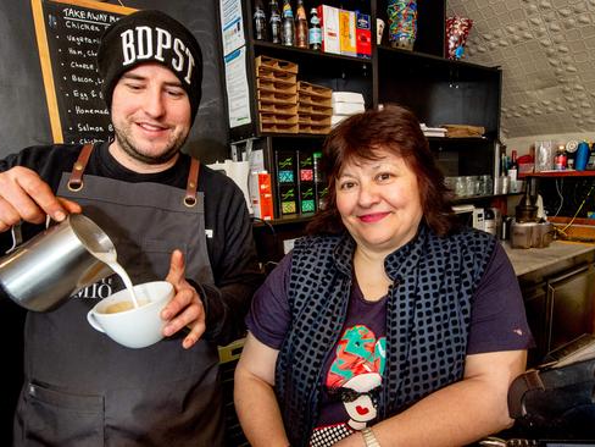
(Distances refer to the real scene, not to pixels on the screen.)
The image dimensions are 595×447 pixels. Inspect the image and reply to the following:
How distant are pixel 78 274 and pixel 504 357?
110 centimetres

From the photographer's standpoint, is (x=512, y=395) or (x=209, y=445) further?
(x=209, y=445)

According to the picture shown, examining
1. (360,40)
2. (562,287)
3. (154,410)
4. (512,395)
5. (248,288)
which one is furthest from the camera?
(562,287)

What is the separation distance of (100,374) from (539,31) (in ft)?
12.0

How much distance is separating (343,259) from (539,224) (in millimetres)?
2814

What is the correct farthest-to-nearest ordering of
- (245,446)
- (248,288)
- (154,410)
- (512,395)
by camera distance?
(245,446), (248,288), (154,410), (512,395)

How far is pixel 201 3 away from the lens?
6.85 feet

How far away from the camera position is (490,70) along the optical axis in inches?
128

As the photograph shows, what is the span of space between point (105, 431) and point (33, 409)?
215 millimetres

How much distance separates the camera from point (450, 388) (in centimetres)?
102

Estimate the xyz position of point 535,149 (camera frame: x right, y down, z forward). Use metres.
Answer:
(2.30, -0.72, 3.68)

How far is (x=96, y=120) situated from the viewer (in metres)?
1.77

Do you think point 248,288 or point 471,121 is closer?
point 248,288

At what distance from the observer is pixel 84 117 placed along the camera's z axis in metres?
1.74

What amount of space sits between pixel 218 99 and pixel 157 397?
5.60ft

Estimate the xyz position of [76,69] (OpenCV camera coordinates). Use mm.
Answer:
(-1061, -738, 1705)

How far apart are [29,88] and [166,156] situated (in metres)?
1.03

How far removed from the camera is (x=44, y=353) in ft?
3.34

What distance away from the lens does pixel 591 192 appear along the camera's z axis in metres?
3.58

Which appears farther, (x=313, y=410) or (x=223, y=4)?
(x=223, y=4)

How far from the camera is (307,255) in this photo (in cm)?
131

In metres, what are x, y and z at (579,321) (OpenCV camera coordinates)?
(2.54, 0.88, 3.45)

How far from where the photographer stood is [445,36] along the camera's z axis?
308 cm
